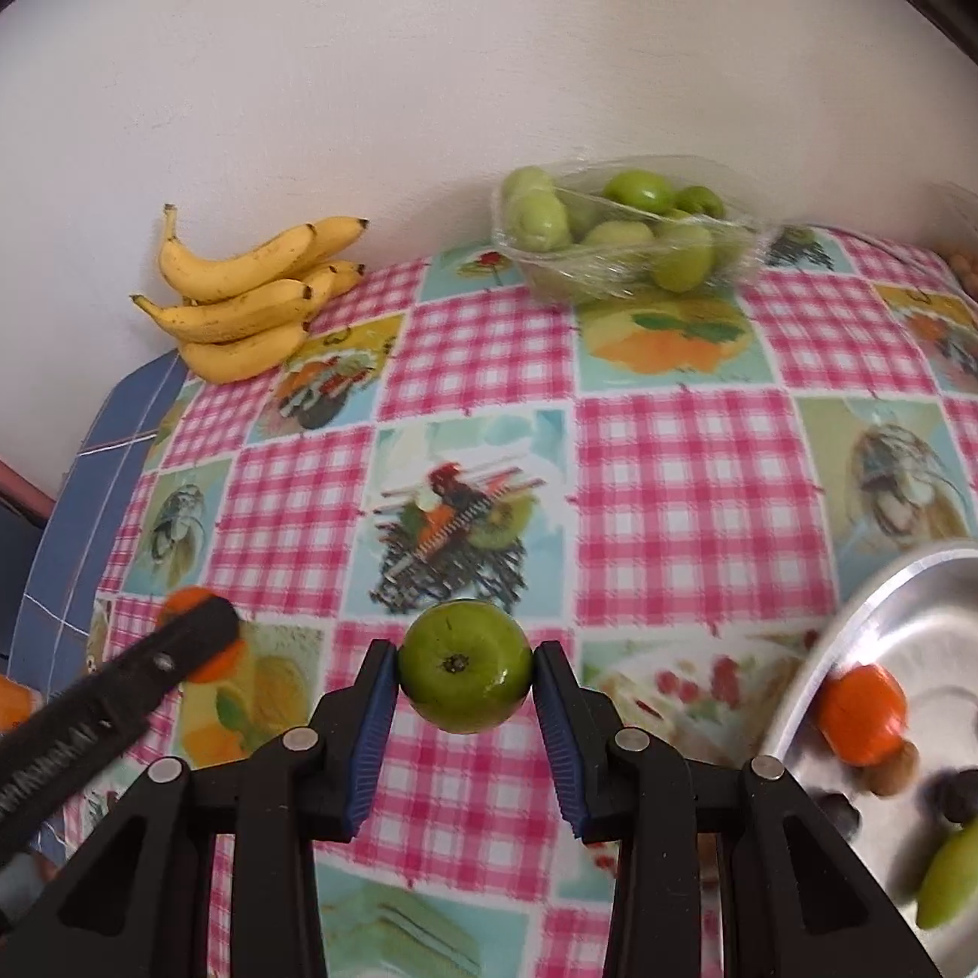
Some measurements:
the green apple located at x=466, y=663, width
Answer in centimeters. My estimate is 3.5 cm.
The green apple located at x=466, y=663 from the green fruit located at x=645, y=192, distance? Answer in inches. Best guess: 12.0 in.
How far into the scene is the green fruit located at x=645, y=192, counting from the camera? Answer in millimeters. Approximately 226 mm.
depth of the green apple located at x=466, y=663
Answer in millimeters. 111 mm.
